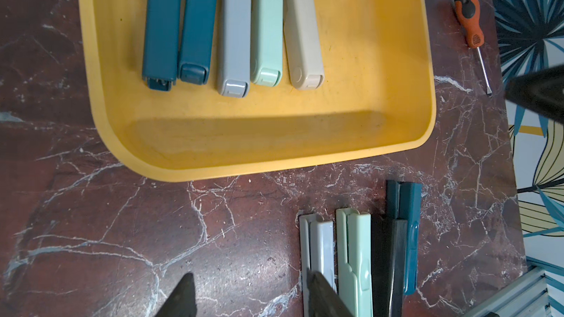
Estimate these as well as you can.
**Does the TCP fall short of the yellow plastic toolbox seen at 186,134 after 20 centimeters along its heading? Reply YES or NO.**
NO.

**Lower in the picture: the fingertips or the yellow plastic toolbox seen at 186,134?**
The fingertips.

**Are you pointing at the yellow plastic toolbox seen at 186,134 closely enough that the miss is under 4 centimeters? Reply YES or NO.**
NO.

